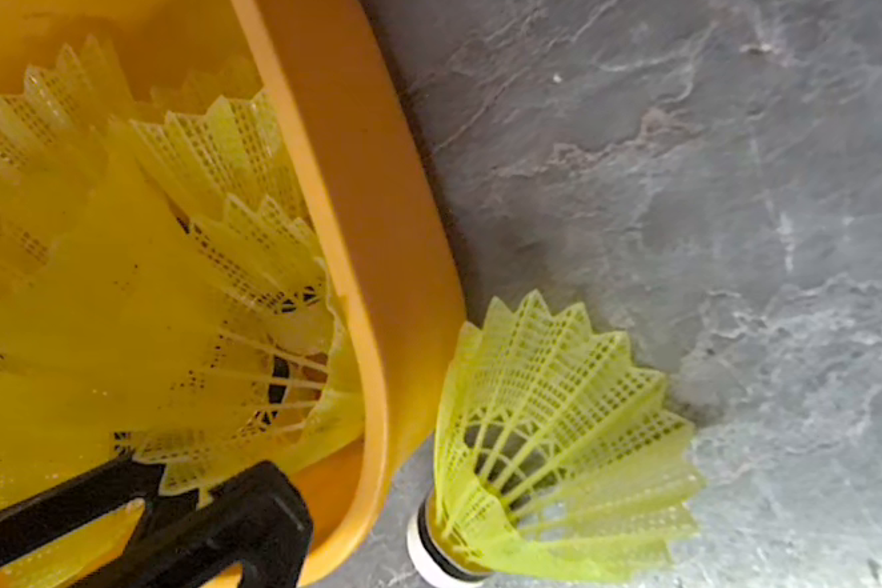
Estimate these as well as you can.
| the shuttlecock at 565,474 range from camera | 8 in |
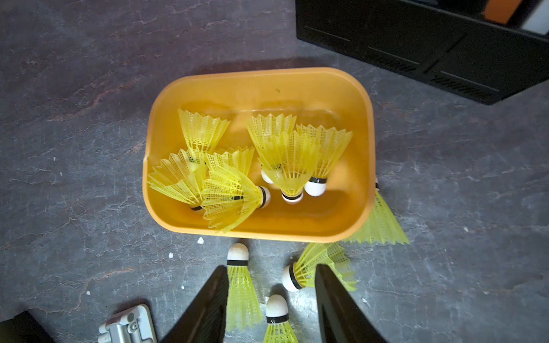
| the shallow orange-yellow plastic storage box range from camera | 9 in |
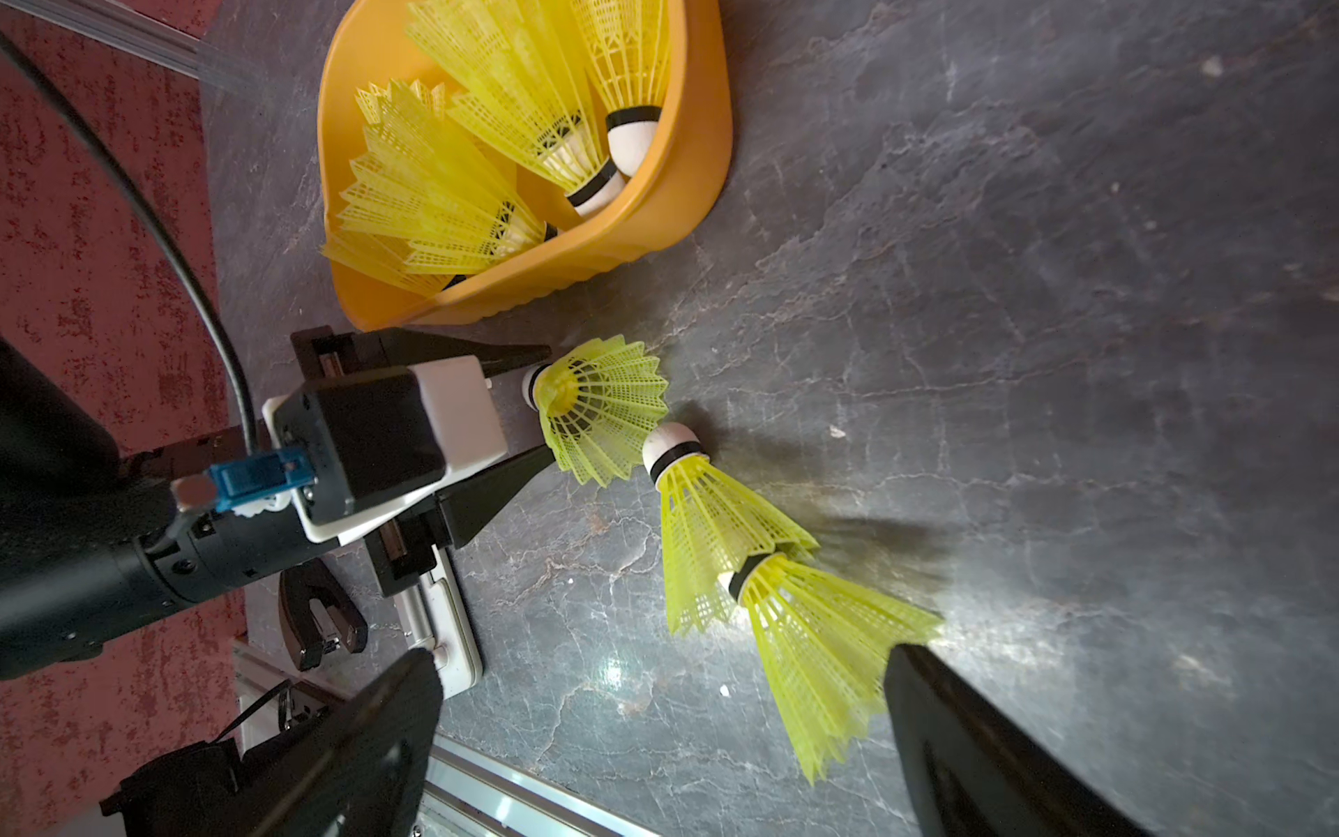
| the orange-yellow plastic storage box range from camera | 7 in |
